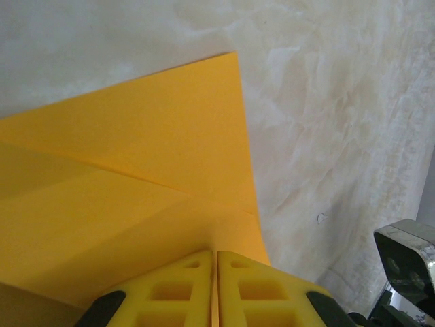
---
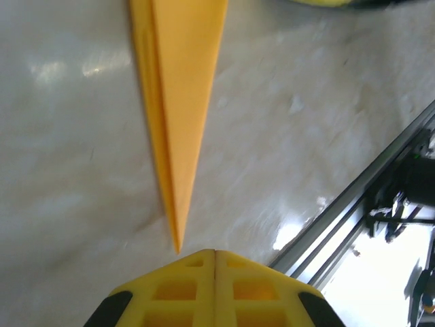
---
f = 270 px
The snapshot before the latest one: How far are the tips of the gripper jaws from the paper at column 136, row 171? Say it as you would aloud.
forty-seven millimetres
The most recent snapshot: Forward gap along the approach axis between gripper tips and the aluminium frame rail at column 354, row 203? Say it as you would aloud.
one hundred sixty-one millimetres
